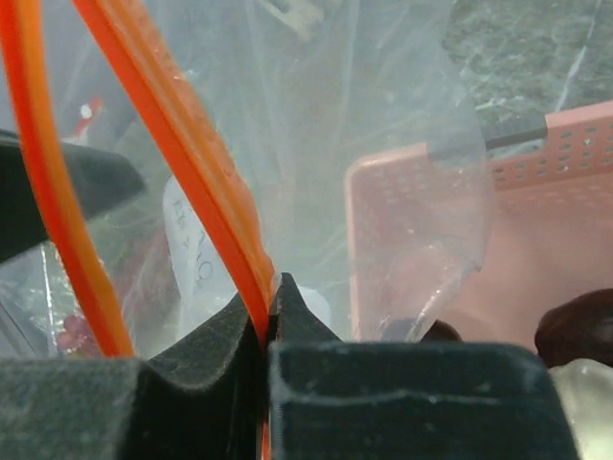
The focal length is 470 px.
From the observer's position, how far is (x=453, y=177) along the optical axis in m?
0.374

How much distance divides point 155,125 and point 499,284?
1.129ft

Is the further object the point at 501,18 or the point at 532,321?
the point at 501,18

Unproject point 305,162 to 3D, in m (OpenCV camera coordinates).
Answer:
(-0.001, -0.067, 0.461)

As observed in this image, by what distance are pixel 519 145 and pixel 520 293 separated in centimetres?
11.3

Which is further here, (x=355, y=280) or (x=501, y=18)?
(x=501, y=18)

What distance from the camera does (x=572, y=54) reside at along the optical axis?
41.0 centimetres

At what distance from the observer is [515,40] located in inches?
17.19

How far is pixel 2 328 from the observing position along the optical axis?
587mm

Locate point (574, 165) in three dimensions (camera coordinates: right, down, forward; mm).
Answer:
(203, -49, 355)

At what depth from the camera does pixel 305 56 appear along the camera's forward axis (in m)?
0.498

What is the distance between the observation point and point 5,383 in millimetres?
33

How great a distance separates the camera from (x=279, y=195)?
449 mm

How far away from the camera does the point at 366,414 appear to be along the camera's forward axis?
0.032 meters

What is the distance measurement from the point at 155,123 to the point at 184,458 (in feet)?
0.198

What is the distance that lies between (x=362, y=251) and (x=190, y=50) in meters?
0.324

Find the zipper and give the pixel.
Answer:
(213, 169)

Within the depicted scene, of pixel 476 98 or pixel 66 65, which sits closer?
pixel 476 98
